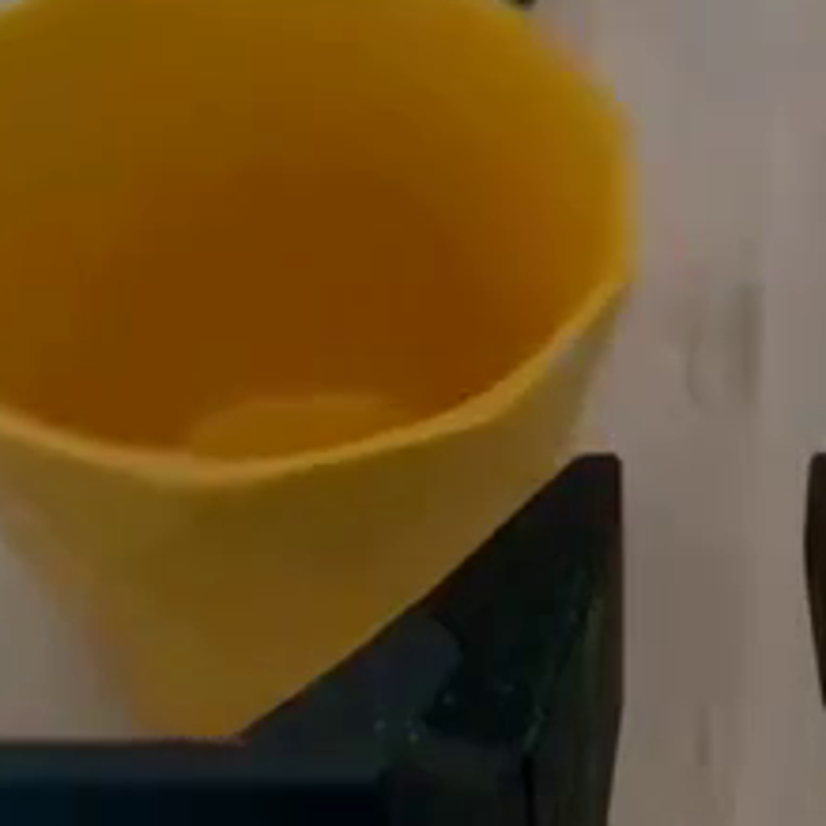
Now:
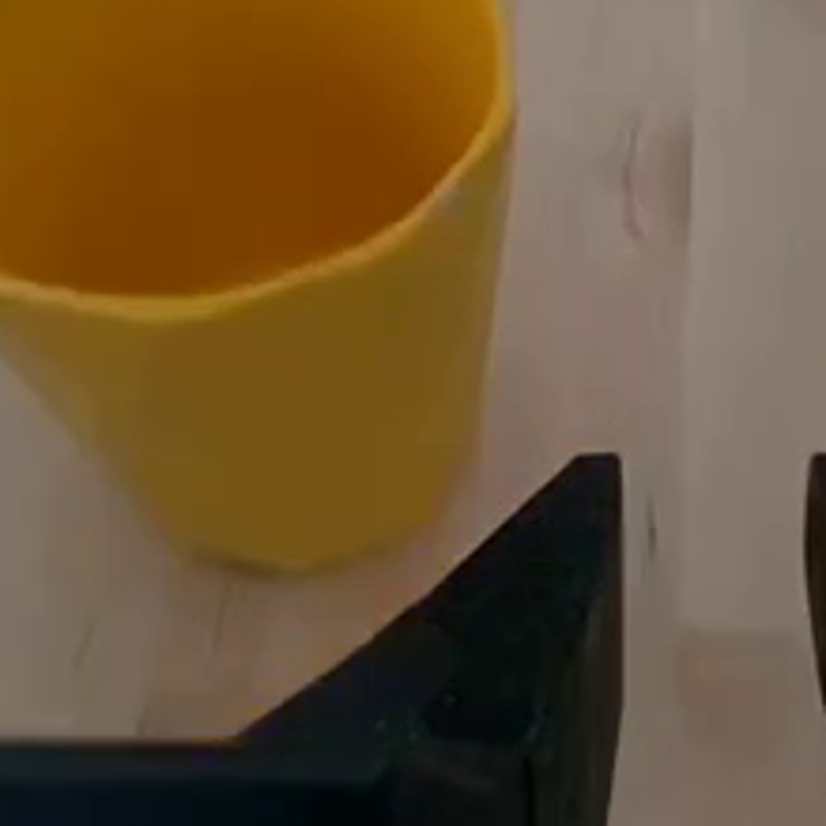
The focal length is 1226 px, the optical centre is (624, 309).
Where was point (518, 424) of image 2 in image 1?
hidden
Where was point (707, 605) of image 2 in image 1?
out of view
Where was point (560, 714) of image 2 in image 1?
on the gripper
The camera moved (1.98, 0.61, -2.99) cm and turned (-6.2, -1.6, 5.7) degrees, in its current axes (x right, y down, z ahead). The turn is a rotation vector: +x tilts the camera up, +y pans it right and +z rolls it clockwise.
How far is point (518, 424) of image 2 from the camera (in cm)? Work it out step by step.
In image 1: hidden, so can't triangulate
Estimated depth ≈ 24.8 cm
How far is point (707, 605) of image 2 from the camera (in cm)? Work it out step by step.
In image 1: out of view, so can't triangulate
Estimated depth ≈ 22.8 cm
